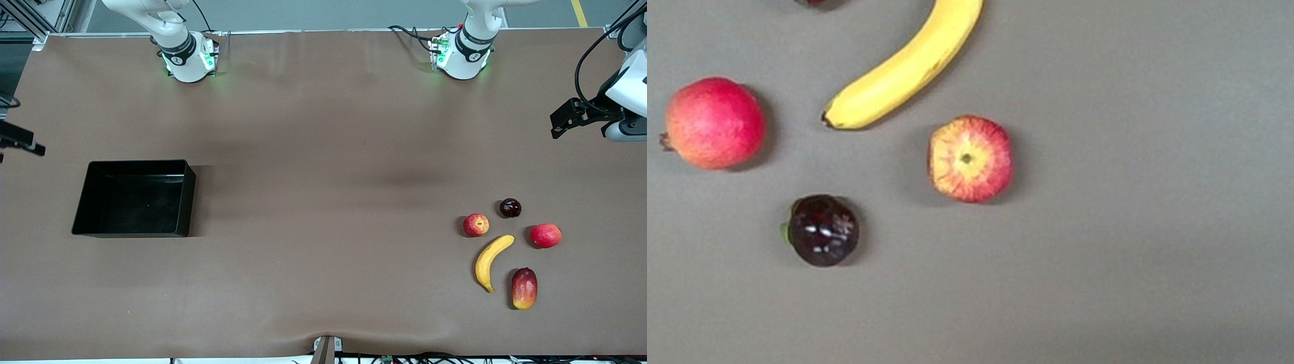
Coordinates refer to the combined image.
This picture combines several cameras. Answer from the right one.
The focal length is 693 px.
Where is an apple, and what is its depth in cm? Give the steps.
Location: (972, 160)
Endpoints: (971, 117), (971, 202)
Size in the image = 202 - 117 = 85 px
Actual size ≈ 6.6 cm
Depth = focal length × actual size / size in the image = 693 × 6.6 / 85 = 53.8 cm
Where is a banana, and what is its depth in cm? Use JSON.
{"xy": [919, 36], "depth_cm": 55.8}
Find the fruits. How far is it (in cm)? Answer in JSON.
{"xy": [826, 232], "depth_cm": 56.6}
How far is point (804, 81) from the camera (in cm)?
60.5
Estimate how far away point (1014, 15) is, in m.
0.583
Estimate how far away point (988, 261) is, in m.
0.608
